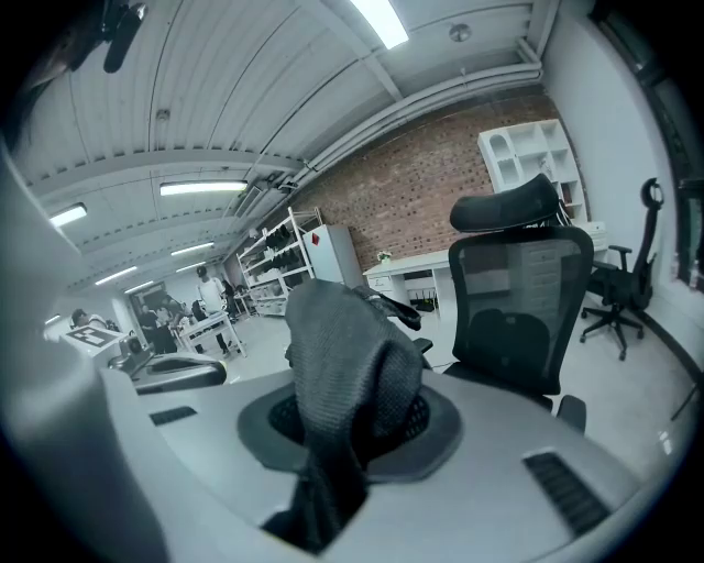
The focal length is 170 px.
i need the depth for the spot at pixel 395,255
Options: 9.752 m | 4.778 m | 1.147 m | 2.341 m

2.341 m

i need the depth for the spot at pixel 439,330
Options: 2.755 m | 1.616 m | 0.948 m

1.616 m

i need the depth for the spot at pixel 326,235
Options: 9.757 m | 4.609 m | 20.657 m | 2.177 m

2.177 m

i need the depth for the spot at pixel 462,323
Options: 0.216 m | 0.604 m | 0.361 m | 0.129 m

0.604 m

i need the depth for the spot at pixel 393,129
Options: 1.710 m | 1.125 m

1.710 m

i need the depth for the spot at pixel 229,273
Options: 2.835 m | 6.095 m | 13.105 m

6.095 m

